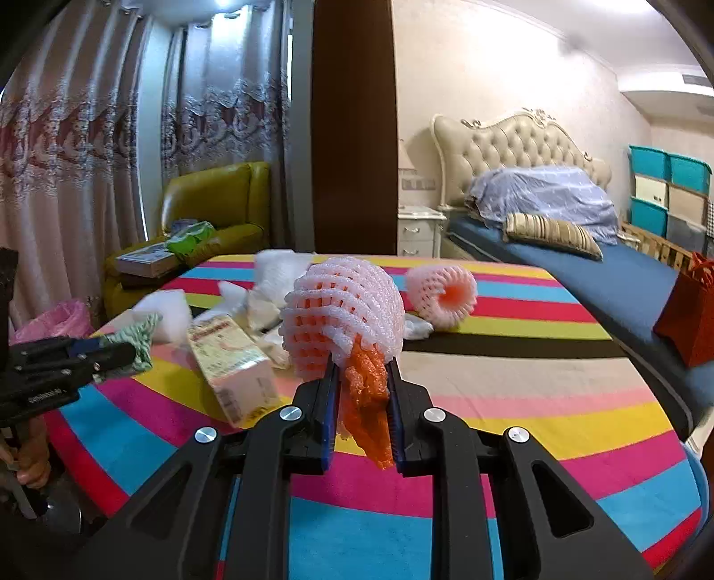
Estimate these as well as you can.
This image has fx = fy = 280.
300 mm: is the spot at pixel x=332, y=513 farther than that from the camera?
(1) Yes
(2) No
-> 2
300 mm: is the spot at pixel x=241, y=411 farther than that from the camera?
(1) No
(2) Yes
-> 1
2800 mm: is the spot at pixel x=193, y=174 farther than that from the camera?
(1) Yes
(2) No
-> 2
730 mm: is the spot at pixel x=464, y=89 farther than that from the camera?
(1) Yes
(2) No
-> 1
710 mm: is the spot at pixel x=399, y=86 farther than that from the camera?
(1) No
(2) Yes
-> 2
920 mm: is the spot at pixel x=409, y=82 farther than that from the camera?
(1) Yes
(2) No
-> 1
